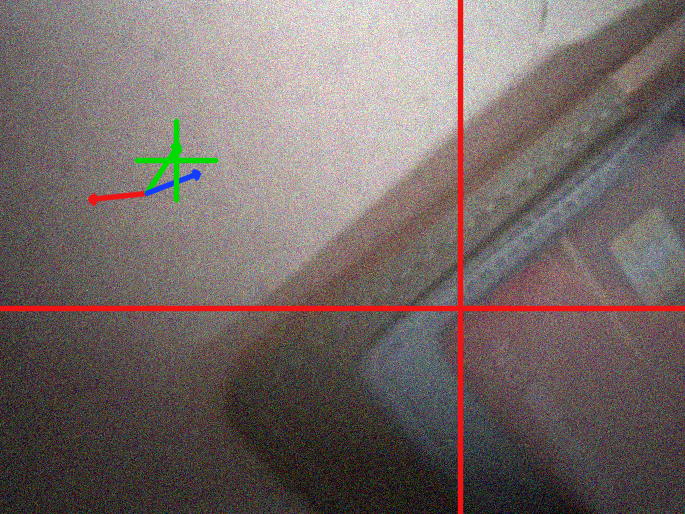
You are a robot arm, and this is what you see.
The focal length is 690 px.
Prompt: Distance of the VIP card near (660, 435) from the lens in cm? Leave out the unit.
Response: 9.2

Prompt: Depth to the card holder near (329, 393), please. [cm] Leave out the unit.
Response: 9.0

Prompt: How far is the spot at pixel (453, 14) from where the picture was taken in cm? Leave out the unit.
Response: 8.0

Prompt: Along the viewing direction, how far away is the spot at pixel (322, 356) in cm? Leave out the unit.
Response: 8.9

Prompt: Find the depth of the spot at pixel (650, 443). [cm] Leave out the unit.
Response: 9.3

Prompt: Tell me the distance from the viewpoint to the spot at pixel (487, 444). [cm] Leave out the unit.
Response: 9.3

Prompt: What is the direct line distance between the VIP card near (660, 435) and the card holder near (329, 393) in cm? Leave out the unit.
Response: 4.6

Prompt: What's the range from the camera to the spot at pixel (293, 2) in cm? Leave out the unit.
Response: 7.8

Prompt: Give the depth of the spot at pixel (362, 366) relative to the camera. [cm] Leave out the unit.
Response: 9.0

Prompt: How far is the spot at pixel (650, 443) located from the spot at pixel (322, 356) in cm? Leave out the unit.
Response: 4.6

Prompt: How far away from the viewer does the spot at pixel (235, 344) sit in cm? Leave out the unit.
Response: 8.7

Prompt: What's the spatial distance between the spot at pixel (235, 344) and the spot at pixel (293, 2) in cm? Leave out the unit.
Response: 3.6

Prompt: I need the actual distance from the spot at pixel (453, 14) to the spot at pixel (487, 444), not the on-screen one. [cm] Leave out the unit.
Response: 5.2

